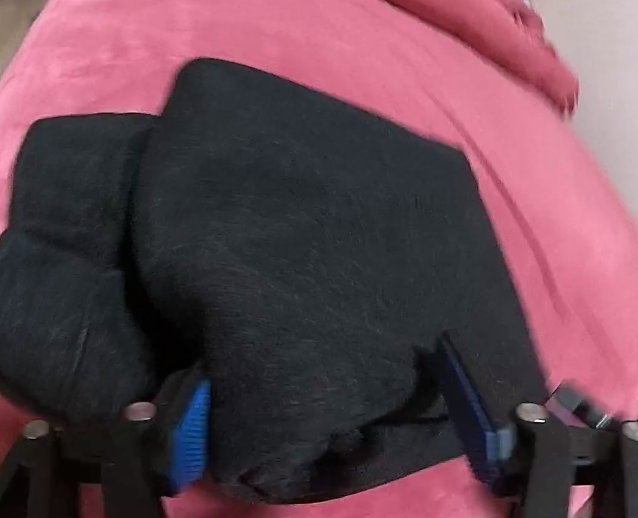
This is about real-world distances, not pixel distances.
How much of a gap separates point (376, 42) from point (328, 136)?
42.2 cm

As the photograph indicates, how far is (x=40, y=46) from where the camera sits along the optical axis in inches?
9.65

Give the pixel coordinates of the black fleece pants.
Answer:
(277, 249)

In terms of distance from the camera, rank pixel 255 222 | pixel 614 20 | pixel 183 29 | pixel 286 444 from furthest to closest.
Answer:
pixel 614 20 → pixel 183 29 → pixel 255 222 → pixel 286 444

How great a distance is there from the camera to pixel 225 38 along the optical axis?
0.359 m

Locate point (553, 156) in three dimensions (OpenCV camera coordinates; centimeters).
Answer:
(55.7, -23.6, 76.2)

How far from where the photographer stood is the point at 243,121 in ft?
0.694

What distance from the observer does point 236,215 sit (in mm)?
176

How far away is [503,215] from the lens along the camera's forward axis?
43.9 centimetres

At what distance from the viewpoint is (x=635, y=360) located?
0.487 m

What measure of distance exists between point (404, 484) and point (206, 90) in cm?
27.7

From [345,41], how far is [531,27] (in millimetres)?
1058

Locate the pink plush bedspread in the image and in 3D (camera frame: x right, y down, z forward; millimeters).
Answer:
(327, 24), at (9, -354, 502)

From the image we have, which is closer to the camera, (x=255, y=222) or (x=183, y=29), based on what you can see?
(x=255, y=222)

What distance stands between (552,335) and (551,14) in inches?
96.35

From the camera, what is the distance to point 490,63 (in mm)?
1017

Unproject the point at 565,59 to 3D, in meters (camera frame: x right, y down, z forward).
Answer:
(1.480, -1.184, 1.714)

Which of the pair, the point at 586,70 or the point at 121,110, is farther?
the point at 586,70

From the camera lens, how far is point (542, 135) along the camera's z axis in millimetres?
819
